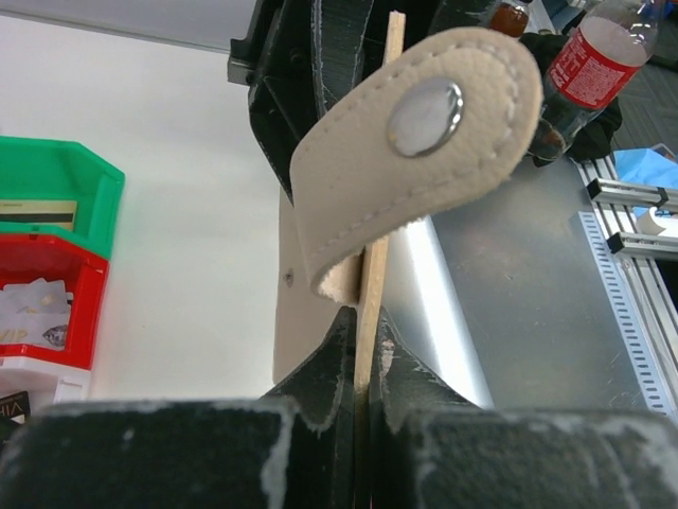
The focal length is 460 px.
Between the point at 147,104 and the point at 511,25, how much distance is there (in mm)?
631

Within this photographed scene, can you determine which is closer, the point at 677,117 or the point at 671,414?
the point at 671,414

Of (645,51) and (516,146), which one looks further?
(645,51)

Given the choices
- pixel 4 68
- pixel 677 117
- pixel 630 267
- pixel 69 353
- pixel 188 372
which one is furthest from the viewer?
pixel 677 117

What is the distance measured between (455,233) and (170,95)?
1.525ft

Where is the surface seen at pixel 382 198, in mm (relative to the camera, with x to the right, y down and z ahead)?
(7, -9, 75)

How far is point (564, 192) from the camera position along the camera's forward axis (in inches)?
30.22

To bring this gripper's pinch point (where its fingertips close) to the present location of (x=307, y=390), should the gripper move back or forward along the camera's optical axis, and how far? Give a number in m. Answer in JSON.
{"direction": "back", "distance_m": 0.067}

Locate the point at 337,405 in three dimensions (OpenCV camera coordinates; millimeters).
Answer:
(0, 24, 74)

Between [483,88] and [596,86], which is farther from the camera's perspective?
[596,86]

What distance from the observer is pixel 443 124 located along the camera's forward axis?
6.7 cm

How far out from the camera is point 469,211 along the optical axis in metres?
0.70

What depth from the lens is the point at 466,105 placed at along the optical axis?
0.214 feet

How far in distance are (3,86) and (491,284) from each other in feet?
2.33

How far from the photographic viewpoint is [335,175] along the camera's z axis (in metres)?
0.08

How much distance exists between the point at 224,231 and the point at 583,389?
512 mm

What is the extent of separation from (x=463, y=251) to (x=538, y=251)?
5.14 inches

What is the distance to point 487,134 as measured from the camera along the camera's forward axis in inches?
2.46

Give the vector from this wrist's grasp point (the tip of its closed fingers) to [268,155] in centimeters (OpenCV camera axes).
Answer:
(-3.8, -6.1, 4.8)

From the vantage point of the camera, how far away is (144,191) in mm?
598

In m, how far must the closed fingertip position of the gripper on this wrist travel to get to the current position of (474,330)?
0.48

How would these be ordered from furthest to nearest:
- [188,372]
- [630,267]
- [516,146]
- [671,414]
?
[630,267], [671,414], [188,372], [516,146]

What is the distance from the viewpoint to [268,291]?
565mm

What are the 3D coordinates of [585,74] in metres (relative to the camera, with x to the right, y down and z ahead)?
(0.346, -0.253, 0.619)

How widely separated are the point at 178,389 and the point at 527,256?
0.51m

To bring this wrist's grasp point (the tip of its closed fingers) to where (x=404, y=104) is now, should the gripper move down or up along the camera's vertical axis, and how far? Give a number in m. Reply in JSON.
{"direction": "up", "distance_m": 0.043}

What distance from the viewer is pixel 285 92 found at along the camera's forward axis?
0.18 meters
